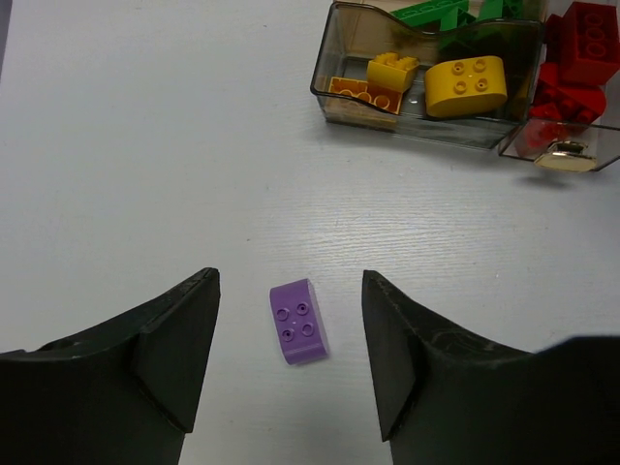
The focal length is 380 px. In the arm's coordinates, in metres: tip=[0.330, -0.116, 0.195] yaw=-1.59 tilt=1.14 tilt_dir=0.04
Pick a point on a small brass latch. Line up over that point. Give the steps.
Small brass latch: at (567, 155)
Spot straight below the gripper: (324, 309)
Gap right in the picture: about 0.184 m
Gap up in the picture: about 0.108 m
Picture right, in the arm's axes = (cos(yaw), sin(yaw)) = (cos(-1.59), sin(-1.59)) = (-0.019, -1.000)
Picture up, in the arm's axes = (-sin(yaw), cos(yaw)) = (1.000, -0.019)
Move = gap right * picture right + gap up * picture up = 0.184 * (-0.019, -1.000) + 0.108 * (1.000, -0.019) = (0.105, -0.186) m
Goal = tip + move = (0.330, -0.116) + (0.105, -0.186) = (0.435, -0.302) m
Length of the move = sqrt(0.105^2 + (-0.186)^2) = 0.214 m
Already lined up (within 0.02 m)? 0.214 >= 0.02, so no
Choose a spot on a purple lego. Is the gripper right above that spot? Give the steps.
Purple lego: at (302, 338)
Spot straight below the gripper: (324, 309)
Gap right in the picture: about -0.014 m
Gap up in the picture: about -0.023 m
Picture right, in the arm's axes = (cos(yaw), sin(yaw)) = (cos(-1.59), sin(-1.59)) = (-0.019, -1.000)
Picture up, in the arm's axes = (-sin(yaw), cos(yaw)) = (1.000, -0.019)
Move = gap right * picture right + gap up * picture up = -0.014 * (-0.019, -1.000) + (-0.023) * (1.000, -0.019) = (-0.023, 0.014) m
Goal = tip + move = (0.330, -0.116) + (-0.023, 0.014) = (0.307, -0.102) m
Length of the move = sqrt((-0.023)^2 + 0.014^2) = 0.027 m
Lined up (within 0.02 m)? 0.027 >= 0.02, so no
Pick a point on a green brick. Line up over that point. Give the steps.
Green brick: at (417, 18)
Spot straight below the gripper: (324, 309)
Gap right in the picture: about 0.089 m
Gap up in the picture: about 0.257 m
Picture right, in the arm's axes = (cos(yaw), sin(yaw)) = (cos(-1.59), sin(-1.59)) = (-0.019, -1.000)
Picture up, in the arm's axes = (-sin(yaw), cos(yaw)) = (1.000, -0.019)
Move = gap right * picture right + gap up * picture up = 0.089 * (-0.019, -1.000) + 0.257 * (1.000, -0.019) = (0.255, -0.094) m
Goal = tip + move = (0.330, -0.116) + (0.255, -0.094) = (0.585, -0.210) m
Length of the move = sqrt(0.255^2 + (-0.094)^2) = 0.272 m
Already lined up (within 0.02 m)? 0.272 >= 0.02, so no
